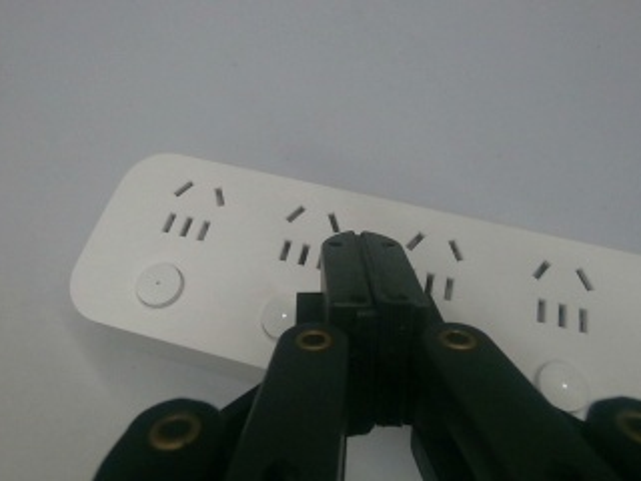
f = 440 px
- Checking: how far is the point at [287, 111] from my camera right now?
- 214 millimeters
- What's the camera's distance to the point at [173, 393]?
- 155 millimeters
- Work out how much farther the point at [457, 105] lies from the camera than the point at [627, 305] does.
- 79 millimeters
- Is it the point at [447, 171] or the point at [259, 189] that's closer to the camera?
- The point at [259, 189]
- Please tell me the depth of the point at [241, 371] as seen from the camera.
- 142 millimeters
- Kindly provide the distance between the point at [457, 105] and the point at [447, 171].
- 41 millimeters
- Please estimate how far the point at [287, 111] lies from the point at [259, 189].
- 74 millimeters
